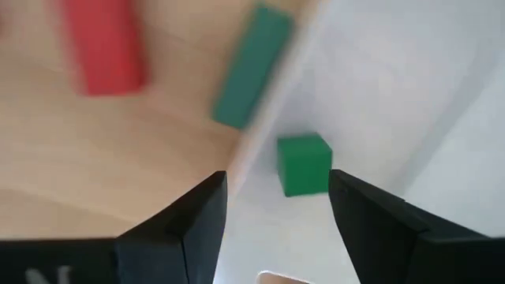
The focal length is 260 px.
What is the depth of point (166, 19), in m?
0.153
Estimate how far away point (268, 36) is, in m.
0.153
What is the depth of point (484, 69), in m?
0.172
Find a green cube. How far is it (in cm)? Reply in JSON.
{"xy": [304, 162], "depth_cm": 16.1}
